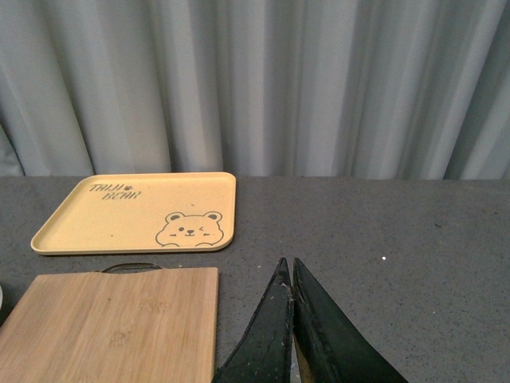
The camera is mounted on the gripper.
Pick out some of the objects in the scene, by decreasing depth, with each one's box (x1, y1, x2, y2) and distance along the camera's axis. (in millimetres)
gray curtain: [0, 0, 510, 179]; 609 mm
yellow bear tray: [31, 172, 236, 255]; 563 mm
wooden cutting board: [0, 268, 218, 383]; 351 mm

